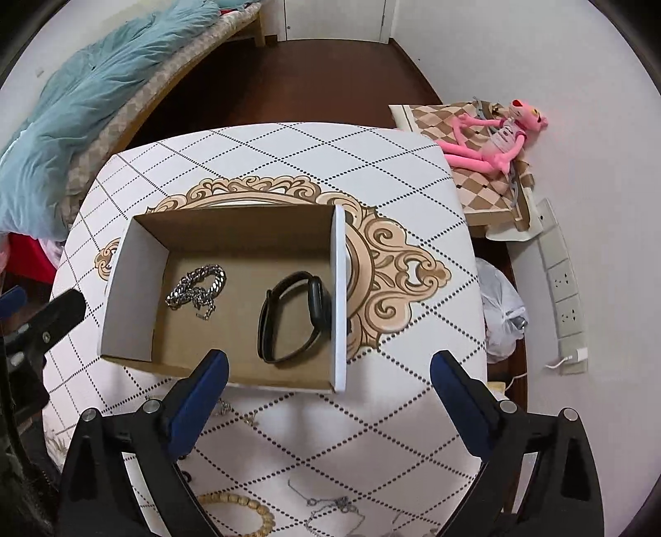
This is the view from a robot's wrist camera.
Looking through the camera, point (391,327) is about twenty-one centimetres away.
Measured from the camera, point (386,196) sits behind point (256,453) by nine centimetres.
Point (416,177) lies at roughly twenty-seven centimetres from the camera.
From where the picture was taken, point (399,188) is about twenty-six centimetres away.
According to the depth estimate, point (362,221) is twenty-five centimetres from the camera.
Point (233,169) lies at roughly twenty-seven centimetres from the camera.
